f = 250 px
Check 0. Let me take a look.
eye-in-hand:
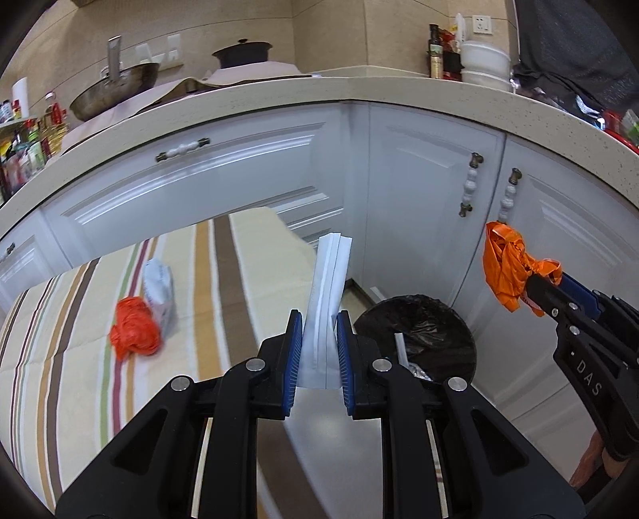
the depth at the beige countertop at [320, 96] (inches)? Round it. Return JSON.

{"estimate_in": 19}

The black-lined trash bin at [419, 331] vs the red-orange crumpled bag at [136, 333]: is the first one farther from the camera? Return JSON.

{"estimate": true}

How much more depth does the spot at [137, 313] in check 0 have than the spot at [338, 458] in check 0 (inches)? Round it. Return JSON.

{"estimate_in": 2}

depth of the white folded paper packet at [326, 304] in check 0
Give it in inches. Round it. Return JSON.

{"estimate_in": 5}

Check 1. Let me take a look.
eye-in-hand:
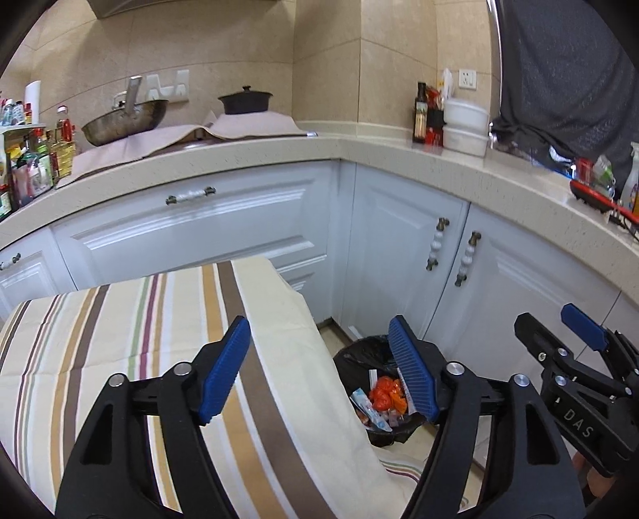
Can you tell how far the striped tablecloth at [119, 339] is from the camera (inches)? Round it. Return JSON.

{"estimate_in": 11}

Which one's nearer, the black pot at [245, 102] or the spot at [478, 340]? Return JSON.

{"estimate": "spot at [478, 340]"}

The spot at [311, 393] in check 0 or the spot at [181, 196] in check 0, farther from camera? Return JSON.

{"estimate": "spot at [181, 196] in check 0"}

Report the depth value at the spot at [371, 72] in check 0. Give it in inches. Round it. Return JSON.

{"estimate_in": 22}

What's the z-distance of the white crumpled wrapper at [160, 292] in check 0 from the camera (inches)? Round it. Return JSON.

{"estimate_in": 9}

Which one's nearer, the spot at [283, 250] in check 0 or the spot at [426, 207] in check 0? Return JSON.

{"estimate": "spot at [283, 250] in check 0"}

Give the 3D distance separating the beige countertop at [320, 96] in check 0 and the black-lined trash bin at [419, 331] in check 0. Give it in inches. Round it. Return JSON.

{"estimate_in": 23}

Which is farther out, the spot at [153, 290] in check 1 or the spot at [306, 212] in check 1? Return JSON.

{"estimate": "spot at [306, 212] in check 1"}

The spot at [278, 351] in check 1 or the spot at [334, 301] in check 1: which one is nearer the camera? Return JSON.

{"estimate": "spot at [278, 351] in check 1"}

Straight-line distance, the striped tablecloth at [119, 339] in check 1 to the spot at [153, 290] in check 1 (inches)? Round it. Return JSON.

{"estimate_in": 5}

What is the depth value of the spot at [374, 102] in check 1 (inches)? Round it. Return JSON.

{"estimate_in": 28}

